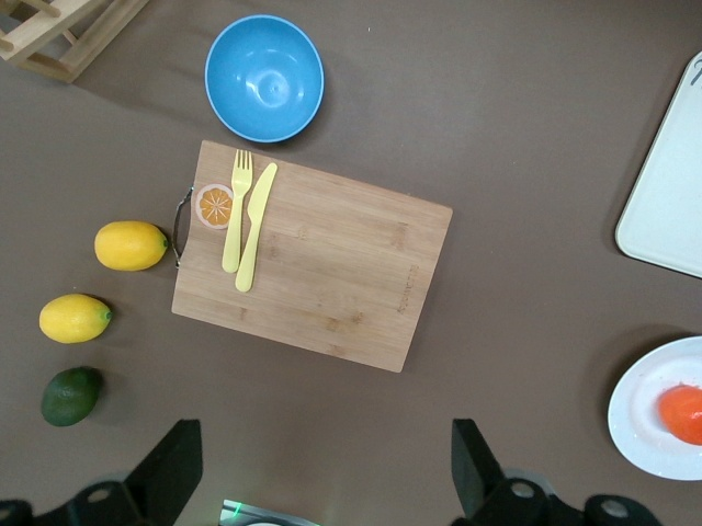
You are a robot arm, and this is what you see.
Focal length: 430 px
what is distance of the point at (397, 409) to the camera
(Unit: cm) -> That's 61.5 cm.
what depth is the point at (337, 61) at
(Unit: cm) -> Looks like 52.1 cm.
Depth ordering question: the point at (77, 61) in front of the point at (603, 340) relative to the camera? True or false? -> true
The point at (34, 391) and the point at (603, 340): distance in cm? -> Best guess: 82.2 cm.
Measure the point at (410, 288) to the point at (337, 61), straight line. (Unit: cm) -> About 30.1 cm apart.
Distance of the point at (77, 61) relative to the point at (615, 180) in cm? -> They're about 68.6 cm apart.
